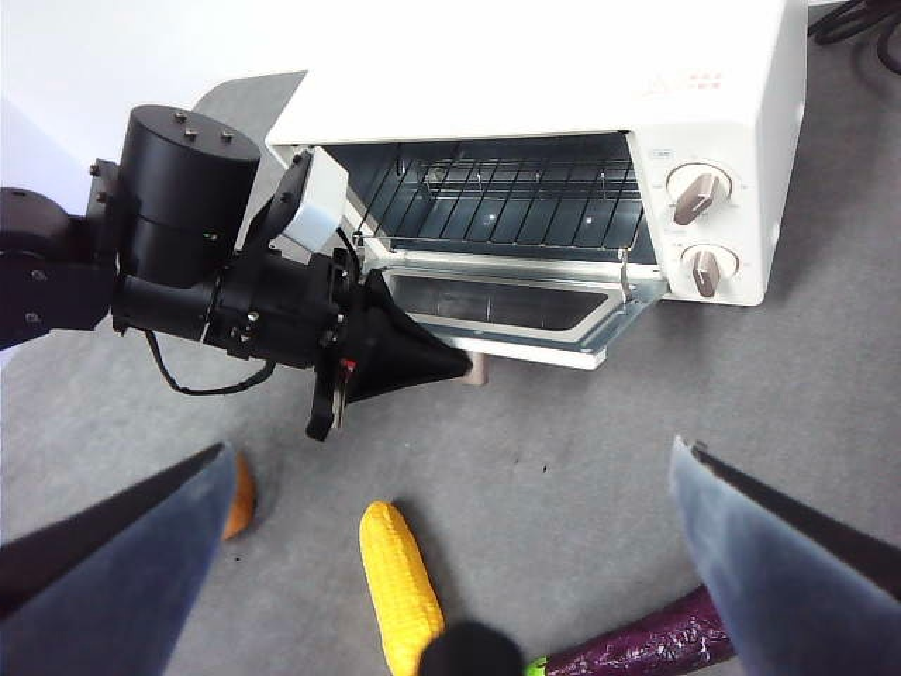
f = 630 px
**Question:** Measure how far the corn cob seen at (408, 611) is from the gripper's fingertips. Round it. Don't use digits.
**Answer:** Thirty-four centimetres

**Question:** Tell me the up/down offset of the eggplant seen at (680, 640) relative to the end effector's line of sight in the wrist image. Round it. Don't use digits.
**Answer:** Twenty-three centimetres down

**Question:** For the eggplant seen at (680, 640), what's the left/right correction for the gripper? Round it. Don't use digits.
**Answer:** Thirteen centimetres right

